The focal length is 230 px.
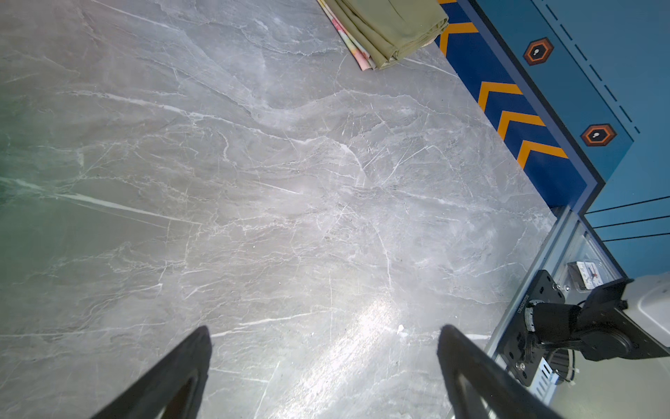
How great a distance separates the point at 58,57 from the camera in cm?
27.0

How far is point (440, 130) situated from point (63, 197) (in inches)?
22.18

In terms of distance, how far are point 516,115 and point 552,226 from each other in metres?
0.248

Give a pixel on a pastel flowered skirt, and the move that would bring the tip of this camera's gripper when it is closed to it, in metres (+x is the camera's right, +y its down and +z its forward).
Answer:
(353, 47), offset (0.051, -0.325, 0.341)

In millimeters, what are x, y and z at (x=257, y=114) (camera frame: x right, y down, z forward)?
(-100, -122, 337)

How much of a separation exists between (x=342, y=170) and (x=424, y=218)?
0.161 m

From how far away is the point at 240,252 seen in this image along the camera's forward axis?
28.2cm

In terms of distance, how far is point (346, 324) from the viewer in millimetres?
302

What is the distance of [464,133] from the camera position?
492 millimetres

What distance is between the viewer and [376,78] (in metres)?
0.444

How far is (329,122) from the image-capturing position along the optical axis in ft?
1.238

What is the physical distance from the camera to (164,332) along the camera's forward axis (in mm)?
238

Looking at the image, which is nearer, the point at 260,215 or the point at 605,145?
the point at 260,215

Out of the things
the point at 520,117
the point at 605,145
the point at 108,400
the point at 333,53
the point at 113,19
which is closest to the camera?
the point at 108,400

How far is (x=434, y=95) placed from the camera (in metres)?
0.490

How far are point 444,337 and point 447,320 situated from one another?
1.038 feet

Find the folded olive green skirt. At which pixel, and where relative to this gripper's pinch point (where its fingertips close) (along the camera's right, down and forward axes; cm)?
(392, 25), offset (12.1, -36.0, 33.6)

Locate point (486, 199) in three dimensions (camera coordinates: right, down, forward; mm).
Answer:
(315, -12, 462)

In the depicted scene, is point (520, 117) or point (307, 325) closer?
point (307, 325)
